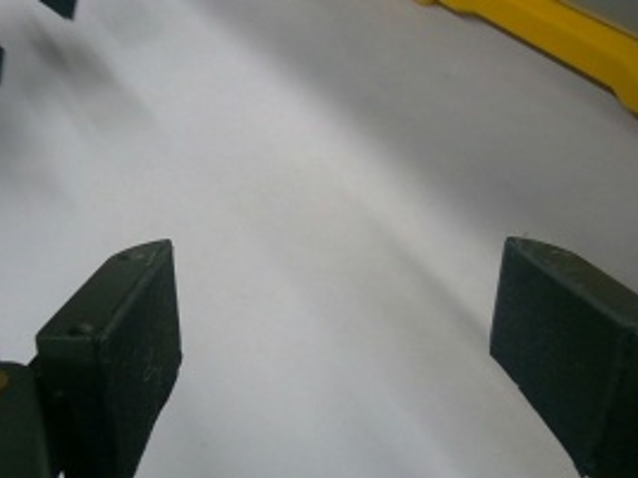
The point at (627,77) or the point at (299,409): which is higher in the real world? point at (627,77)
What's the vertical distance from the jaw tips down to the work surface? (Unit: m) 0.086
